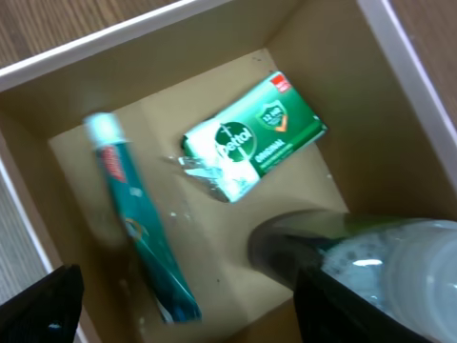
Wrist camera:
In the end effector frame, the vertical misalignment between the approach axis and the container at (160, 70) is two inches up.
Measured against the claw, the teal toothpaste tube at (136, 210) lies left.
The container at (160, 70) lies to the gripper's left.
